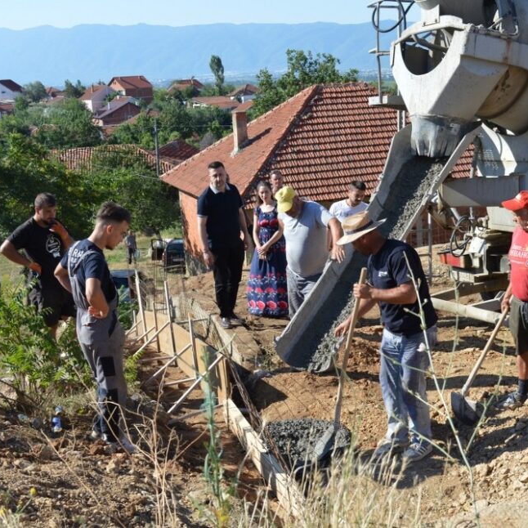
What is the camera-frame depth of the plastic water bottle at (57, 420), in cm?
538.5
